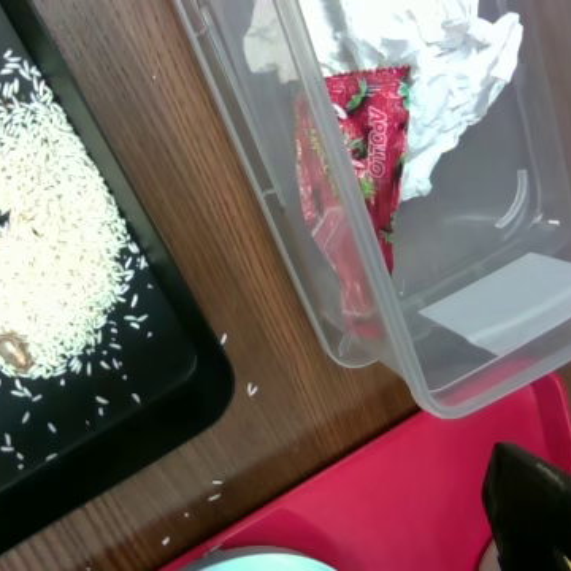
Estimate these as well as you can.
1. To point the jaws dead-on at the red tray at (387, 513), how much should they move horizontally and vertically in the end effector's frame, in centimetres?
Right: 10.0 cm, down: 21.6 cm.
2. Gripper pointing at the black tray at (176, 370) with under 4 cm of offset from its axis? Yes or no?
No.
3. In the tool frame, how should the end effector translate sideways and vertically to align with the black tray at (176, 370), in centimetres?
Left: 3.4 cm, down: 9.2 cm.
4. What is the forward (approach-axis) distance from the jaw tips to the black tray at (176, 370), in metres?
0.162 m.
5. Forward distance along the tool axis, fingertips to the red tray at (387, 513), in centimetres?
17.3 cm.
